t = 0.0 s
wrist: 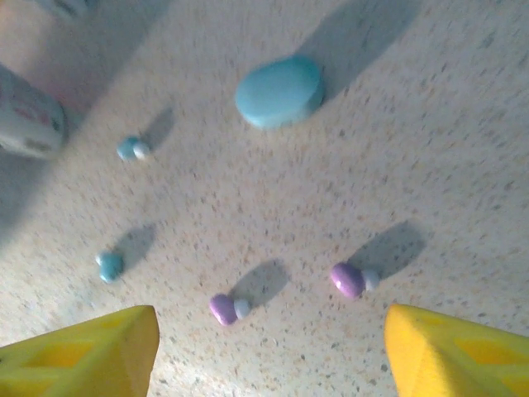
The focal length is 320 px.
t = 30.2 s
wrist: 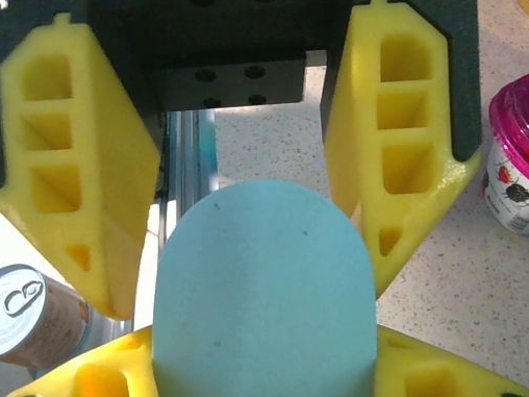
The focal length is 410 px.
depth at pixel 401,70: 9 centimeters
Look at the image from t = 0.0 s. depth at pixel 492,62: 19 centimeters
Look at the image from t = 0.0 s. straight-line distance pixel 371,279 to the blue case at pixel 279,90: 13 centimeters
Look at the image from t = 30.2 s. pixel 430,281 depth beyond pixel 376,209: 25 centimeters
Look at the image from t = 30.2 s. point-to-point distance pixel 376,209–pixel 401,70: 3 centimeters
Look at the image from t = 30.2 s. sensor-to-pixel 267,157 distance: 43 centimeters
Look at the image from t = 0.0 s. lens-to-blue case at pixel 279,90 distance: 21 centimeters
